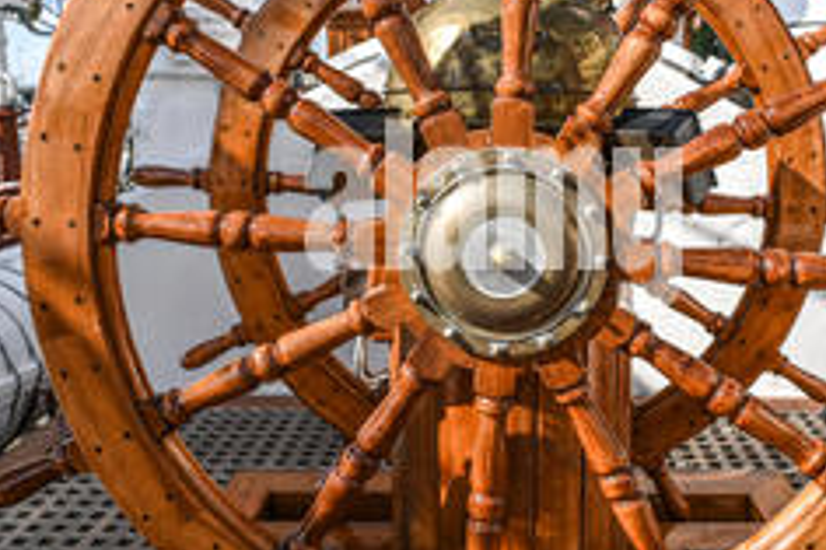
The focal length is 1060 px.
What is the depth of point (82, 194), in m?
1.532
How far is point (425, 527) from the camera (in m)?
1.818
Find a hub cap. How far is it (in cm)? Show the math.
Location: (505, 253)
Edges: (456, 162), (554, 345)
Size in the image = √((554 − 456)² + (345 − 162)²) = 208 px
Real size ≈ 28.7 cm
Distance = focal length × real size / size in the image = 1060 × 28.7 / 208 = 146.3 cm
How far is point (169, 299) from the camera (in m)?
3.526
